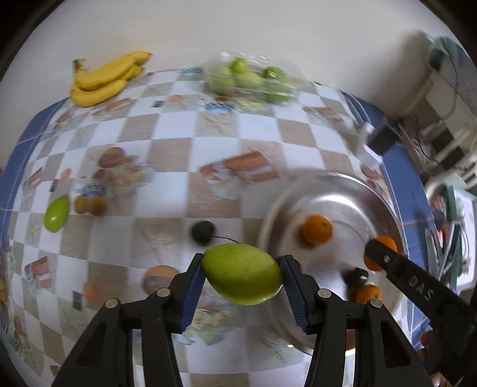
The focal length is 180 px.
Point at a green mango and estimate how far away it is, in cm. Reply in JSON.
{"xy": [242, 273], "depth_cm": 9.4}
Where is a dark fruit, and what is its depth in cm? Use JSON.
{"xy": [356, 275], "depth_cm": 18.3}
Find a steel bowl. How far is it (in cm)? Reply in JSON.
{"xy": [298, 190], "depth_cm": 20.6}
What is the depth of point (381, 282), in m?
0.20
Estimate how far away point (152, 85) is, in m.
0.30
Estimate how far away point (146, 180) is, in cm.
21.4
